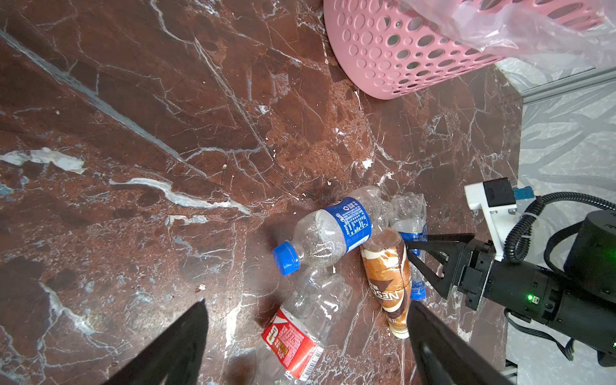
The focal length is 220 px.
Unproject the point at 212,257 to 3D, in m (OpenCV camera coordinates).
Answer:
(-0.099, 0.064, 0.227)

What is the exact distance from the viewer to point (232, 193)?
0.783ft

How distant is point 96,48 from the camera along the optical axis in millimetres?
187

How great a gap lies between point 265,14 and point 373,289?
1.177ft

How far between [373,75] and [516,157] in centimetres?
60.1

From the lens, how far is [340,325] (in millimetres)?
304

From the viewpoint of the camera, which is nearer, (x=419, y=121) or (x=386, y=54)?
(x=386, y=54)

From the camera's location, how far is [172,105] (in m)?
0.213

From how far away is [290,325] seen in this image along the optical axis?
0.713 feet

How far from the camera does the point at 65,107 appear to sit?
0.177 m

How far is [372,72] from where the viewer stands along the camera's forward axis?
0.928 feet

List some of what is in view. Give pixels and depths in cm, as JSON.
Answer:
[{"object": "red-label bottle", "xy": [293, 336], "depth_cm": 21.2}, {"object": "brown-wrapped bottle", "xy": [386, 277], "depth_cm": 27.9}]

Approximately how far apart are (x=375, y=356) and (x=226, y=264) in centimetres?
27.4

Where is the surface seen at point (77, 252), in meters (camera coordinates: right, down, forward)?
(-0.190, 0.047, 0.178)

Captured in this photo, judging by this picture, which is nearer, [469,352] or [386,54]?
[469,352]

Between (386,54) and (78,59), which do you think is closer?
(78,59)

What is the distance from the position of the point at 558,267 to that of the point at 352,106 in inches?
12.30

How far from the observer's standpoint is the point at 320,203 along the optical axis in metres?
0.293
